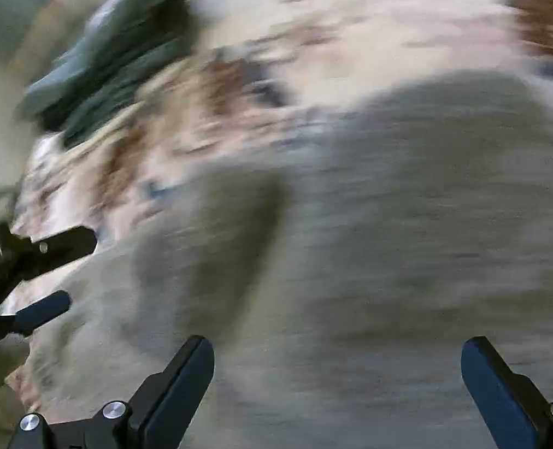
the pants at (421,231)–the surface at (485,161) distance: 6 cm
distance from camera to the pants at (421,231): 18 cm
distance the surface at (131,82) to the surface at (521,171): 60 cm
camera-nearest of the surface at (446,170) and the surface at (425,64): the surface at (446,170)
the surface at (494,67) distance from viewpoint: 24 cm
the surface at (131,82) depth: 53 cm
camera-to-surface at (485,161) distance: 17 cm
